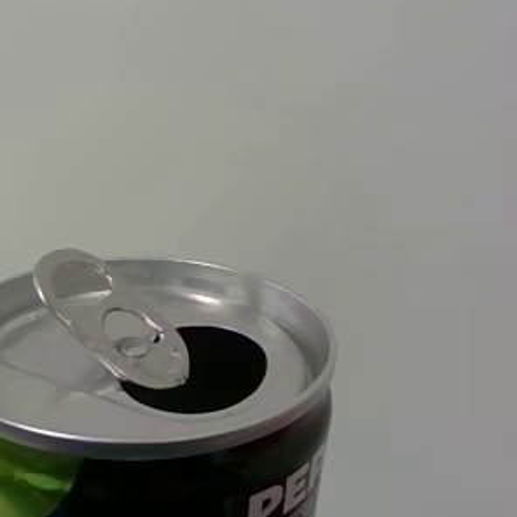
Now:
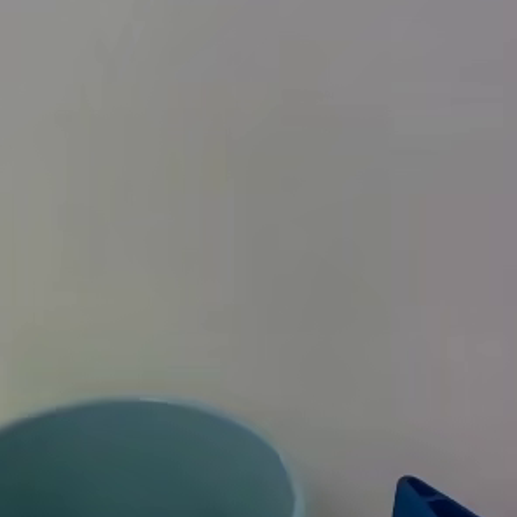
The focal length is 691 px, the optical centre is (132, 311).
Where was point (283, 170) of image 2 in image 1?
[335, 277]
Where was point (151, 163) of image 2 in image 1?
[166, 256]
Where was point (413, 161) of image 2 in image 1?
[508, 280]
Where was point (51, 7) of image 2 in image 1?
[41, 69]
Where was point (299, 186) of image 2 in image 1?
[355, 297]
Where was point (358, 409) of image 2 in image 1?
out of view
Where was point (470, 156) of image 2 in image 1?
out of view
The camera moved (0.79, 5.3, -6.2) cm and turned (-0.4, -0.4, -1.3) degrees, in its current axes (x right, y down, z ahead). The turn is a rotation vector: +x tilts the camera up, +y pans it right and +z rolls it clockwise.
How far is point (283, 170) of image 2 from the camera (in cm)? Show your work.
Same point in image 1: (335, 277)
Lens distortion: small
With the camera's turn undone = (335, 277) rotated by (0.4, 0.4, 1.3) degrees = (341, 277)
Shift in y = 277 - 170 = 107 px
Pixels from centre = 277 - 311 = -34 px
Depth = (focal length * move down - pixels from centre * move ahead) / shift = (691 * 5.3 - (-34) * (-6.2)) / 107 = (3662.3 - 210.8) / 107 = 3451.5 / 107 = 32.3 cm
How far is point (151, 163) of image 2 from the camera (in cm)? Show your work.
Same point in image 1: (166, 256)
Lens distortion: small
With the camera's turn undone = (166, 256) rotated by (0.4, 0.4, 1.3) degrees = (172, 252)
Shift in y = 252 - 163 = 89 px
Pixels from centre = 252 - 311 = -59 px
Depth = (focal length * move down - pixels from centre * move ahead) / shift = (691 * 5.3 - (-59) * (-6.2)) / 89 = (3662.3 - 365.8) / 89 = 3296.5 / 89 = 37.0 cm
